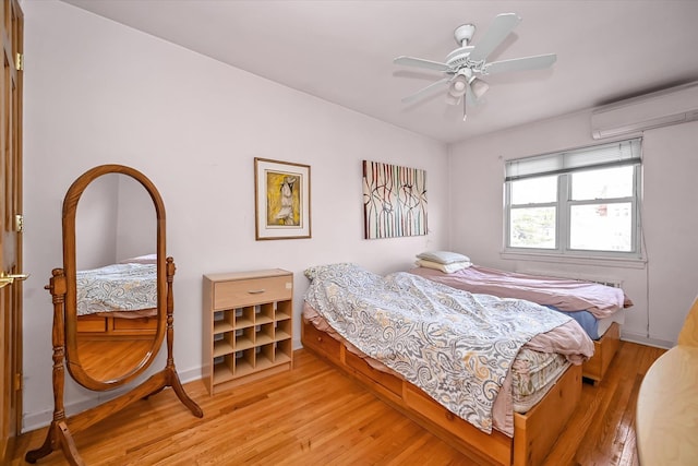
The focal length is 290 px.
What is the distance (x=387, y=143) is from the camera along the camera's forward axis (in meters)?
3.76

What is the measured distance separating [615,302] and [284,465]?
2723mm

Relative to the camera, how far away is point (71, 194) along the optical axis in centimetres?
150

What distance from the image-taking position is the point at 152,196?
186cm

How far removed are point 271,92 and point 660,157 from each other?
154 inches

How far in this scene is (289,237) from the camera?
2816mm

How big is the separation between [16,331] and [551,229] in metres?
4.96

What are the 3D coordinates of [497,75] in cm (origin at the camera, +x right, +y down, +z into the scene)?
(133, -140, 259)

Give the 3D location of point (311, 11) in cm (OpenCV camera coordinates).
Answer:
(-24, -141, 185)

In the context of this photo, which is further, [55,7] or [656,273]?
[656,273]

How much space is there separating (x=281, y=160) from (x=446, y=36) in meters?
1.67

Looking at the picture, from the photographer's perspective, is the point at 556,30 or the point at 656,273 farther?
the point at 656,273

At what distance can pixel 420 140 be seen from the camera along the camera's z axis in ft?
13.8

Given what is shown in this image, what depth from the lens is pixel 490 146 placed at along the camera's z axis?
4.19m

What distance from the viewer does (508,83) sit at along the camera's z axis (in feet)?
8.89

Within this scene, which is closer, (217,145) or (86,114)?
(86,114)

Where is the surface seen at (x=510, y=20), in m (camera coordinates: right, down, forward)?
(0.79, -1.04, 1.42)

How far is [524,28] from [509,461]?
2.58 metres

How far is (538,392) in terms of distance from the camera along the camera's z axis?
147 cm

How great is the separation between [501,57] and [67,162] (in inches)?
124

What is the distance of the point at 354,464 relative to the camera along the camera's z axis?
1.51 meters

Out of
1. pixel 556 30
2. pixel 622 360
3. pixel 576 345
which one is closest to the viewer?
pixel 576 345

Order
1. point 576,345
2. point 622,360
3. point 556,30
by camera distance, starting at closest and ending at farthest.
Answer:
point 576,345 → point 556,30 → point 622,360
